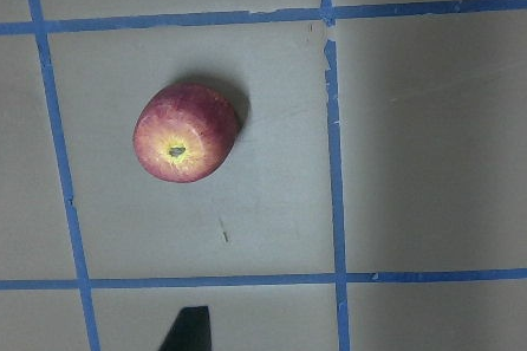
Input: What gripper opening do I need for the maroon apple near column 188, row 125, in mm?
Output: ~70 mm
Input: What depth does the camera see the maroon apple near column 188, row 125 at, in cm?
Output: ~40.2 cm
